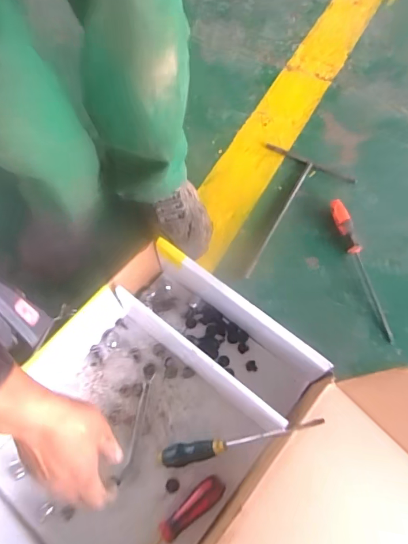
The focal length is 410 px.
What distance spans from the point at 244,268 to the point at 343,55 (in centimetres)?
60.9

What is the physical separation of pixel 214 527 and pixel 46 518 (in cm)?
23.2

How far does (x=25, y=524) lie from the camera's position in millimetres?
567

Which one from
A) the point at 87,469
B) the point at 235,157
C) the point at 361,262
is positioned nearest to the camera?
the point at 87,469

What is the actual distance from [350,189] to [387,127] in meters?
0.204

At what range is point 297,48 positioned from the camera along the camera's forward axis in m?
0.981

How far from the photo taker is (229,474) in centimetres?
58.7

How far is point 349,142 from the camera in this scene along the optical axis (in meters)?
0.840

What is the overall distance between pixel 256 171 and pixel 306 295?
283mm

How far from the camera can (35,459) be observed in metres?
0.385

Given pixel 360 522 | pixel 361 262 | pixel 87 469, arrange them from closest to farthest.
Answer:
1. pixel 87 469
2. pixel 360 522
3. pixel 361 262

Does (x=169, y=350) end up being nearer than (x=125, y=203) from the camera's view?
Yes

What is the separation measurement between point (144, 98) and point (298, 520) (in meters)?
0.655

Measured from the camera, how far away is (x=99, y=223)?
76.5 cm

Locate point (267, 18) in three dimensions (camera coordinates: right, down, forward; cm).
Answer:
(15.6, -62.3, 100.9)

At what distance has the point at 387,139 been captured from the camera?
0.869 meters

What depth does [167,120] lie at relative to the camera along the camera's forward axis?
1.855 ft

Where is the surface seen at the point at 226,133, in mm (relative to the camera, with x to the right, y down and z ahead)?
(48, -294, 875)

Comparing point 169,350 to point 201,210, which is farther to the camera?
point 201,210

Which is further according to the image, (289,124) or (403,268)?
(289,124)

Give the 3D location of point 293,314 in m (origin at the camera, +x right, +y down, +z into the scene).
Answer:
(0.154, 0.073, 0.711)

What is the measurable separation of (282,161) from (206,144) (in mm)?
163

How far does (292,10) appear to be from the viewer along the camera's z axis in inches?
40.79
